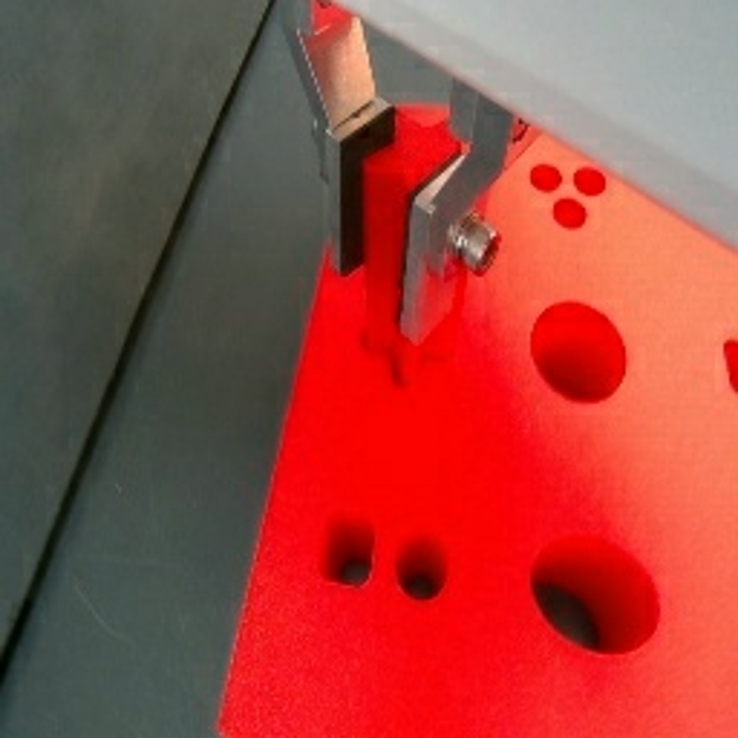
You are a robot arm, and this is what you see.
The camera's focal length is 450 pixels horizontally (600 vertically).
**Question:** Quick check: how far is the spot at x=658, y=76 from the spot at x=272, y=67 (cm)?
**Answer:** approx 34.7 cm

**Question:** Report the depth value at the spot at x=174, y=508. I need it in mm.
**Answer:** The spot at x=174, y=508 sits about 211 mm away.

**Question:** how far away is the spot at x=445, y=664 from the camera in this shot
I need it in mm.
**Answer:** That's 132 mm.

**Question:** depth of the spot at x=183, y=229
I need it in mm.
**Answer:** Close to 288 mm.

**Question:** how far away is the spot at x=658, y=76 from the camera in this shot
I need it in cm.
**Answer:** The spot at x=658, y=76 sits about 6.1 cm away.

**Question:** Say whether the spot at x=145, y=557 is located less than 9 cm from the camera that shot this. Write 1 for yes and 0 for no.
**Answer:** 0

